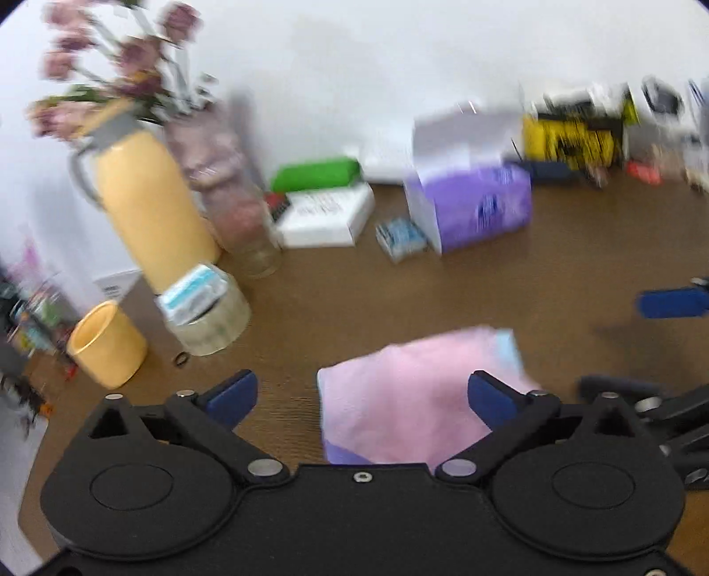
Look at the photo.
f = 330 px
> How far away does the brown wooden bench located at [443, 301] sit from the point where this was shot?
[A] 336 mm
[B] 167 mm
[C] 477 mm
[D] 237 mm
A
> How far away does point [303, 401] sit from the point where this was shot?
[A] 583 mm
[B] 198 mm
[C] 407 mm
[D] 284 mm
D
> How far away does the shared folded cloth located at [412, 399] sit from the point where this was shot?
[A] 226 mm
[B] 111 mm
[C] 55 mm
A
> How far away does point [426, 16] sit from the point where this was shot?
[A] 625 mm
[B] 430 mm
B
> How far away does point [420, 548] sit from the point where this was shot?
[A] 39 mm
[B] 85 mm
A
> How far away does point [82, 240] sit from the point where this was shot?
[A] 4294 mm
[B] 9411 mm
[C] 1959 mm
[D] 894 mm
D
